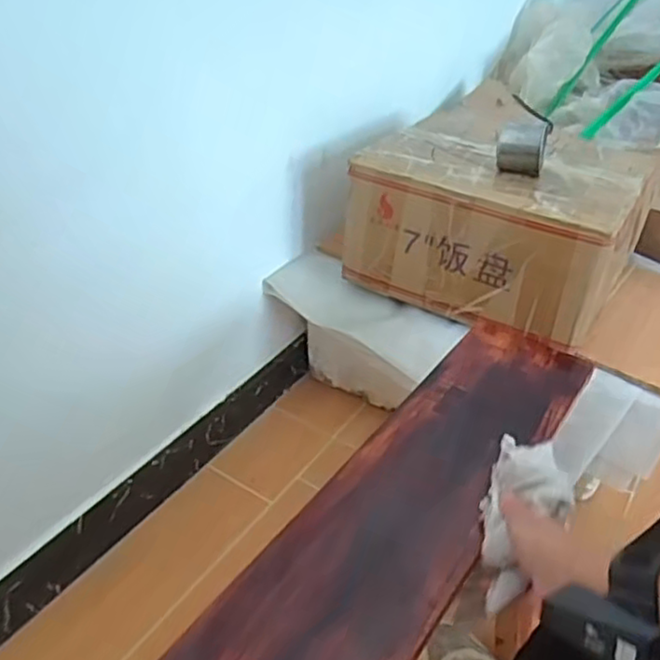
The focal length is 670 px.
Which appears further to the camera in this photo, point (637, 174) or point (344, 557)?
point (637, 174)

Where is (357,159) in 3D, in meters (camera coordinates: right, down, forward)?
(0.039, -0.238, 0.924)

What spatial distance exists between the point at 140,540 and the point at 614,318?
76.3cm

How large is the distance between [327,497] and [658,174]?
861mm

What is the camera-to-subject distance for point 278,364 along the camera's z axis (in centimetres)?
115.5

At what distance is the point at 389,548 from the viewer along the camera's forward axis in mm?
547

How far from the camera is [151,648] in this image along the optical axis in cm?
80.3

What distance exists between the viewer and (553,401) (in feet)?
2.287

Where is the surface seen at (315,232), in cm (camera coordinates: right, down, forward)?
(-2.4, -16.3, 110.8)

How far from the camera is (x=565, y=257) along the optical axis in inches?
31.90

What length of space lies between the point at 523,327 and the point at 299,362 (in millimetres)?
440

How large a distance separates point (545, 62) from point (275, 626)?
123.7cm

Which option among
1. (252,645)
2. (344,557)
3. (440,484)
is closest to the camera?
(252,645)

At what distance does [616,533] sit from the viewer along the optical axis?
100.3 cm

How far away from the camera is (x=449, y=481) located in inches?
24.18

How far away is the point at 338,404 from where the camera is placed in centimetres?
118.2

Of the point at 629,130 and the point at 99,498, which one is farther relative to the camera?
the point at 629,130

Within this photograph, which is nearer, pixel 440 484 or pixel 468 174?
pixel 440 484

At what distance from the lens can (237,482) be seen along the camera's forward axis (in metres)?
1.051

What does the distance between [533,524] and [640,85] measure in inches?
44.05

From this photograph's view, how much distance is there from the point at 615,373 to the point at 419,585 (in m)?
0.488

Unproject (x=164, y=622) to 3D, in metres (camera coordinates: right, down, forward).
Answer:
(-0.201, 0.355, 0.829)

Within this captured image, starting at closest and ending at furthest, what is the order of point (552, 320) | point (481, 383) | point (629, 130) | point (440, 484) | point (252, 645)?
point (252, 645), point (440, 484), point (481, 383), point (552, 320), point (629, 130)
